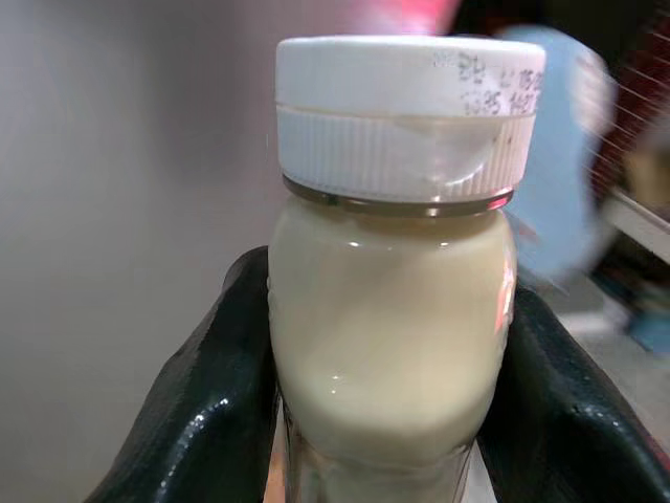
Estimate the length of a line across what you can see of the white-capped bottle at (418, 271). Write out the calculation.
Real span ≈ 3.9 cm
Opposite edges: (269, 265), (515, 276)
Span in pixels = √((515 - 269)² + (276 - 265)²) = 246 px
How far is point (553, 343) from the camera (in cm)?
6.3
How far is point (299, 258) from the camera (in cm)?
6.1
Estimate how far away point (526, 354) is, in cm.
6.2
